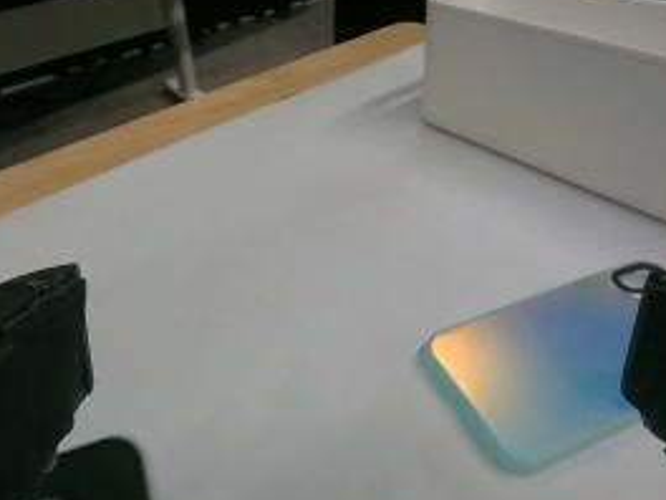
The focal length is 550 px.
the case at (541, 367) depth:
25.9 cm
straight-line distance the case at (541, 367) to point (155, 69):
216.3 cm
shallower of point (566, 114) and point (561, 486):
point (561, 486)
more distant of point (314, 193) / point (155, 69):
point (155, 69)
